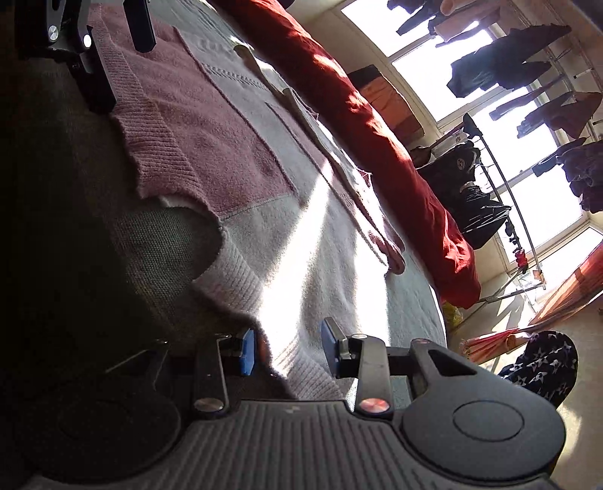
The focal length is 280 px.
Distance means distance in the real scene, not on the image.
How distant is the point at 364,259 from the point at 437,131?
2.459 m

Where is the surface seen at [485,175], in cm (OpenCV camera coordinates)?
(163.9, -70.8, 189.7)

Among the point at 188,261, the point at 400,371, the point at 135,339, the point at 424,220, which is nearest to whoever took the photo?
the point at 400,371

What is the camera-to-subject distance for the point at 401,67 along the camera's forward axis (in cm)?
200.5

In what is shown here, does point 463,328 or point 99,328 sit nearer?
point 99,328

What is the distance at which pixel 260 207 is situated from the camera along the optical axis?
0.207 metres

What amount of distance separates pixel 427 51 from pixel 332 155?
2.534m

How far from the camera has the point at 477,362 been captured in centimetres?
153.6

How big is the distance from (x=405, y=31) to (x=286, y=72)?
1.972 metres

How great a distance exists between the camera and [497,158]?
6.451 ft

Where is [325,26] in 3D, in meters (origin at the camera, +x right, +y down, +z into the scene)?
(0.322, -2.262, 2.017)

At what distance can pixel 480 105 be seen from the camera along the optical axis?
6.055 feet

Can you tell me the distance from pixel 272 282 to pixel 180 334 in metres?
0.073

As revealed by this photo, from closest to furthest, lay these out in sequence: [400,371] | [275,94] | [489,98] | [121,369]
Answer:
1. [121,369]
2. [400,371]
3. [275,94]
4. [489,98]

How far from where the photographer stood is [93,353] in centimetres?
9.2

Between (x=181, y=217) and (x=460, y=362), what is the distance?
0.501 feet

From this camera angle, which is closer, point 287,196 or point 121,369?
point 121,369

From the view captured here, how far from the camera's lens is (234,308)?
0.144 metres

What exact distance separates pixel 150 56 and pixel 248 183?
173 mm

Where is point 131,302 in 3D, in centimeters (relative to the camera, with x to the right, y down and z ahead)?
(-7.5, 2.0, 11.6)

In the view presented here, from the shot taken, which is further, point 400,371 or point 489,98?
point 489,98

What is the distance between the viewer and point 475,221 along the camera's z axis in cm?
168.4

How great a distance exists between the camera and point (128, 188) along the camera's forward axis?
13.2 cm
